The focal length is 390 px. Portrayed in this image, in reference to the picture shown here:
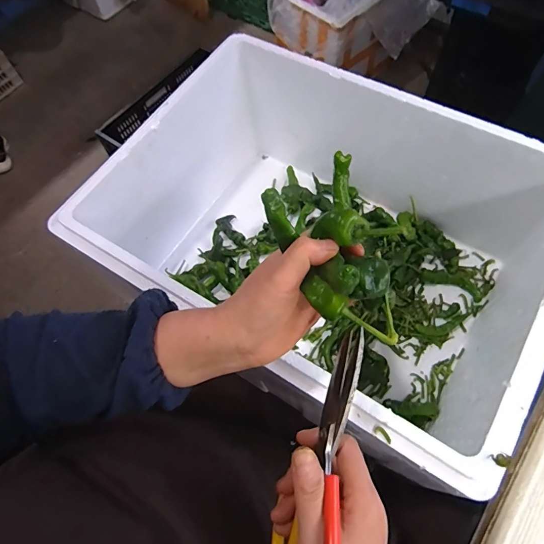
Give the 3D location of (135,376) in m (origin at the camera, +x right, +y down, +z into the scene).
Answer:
(-0.103, 0.080, 0.291)

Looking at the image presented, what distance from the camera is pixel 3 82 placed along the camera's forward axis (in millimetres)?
1892

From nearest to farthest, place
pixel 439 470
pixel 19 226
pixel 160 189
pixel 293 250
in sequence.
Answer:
pixel 293 250, pixel 439 470, pixel 160 189, pixel 19 226

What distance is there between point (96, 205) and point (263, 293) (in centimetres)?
37.1

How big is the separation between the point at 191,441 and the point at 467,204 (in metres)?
0.552

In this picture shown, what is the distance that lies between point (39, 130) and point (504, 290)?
1.959 m

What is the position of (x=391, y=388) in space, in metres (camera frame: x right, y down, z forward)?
(0.191, 0.188, 0.611)

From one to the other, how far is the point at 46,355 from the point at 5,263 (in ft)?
4.958

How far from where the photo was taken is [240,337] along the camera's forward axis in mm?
291

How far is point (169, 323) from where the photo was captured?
31.2 centimetres

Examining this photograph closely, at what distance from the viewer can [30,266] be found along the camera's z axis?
155.1 centimetres

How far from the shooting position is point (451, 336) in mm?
642

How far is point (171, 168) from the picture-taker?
645 mm

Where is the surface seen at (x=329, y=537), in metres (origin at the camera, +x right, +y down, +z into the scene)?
(0.036, 0.167, 0.235)

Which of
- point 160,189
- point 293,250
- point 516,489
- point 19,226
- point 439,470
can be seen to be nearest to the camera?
point 293,250

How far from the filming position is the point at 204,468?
37.9 centimetres

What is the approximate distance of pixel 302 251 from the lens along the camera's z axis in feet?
0.931

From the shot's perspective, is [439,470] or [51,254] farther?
[51,254]

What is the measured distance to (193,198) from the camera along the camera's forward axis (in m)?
0.739

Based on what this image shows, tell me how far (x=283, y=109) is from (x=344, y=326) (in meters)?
0.409

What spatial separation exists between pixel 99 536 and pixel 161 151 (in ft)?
1.705

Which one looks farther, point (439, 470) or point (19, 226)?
point (19, 226)
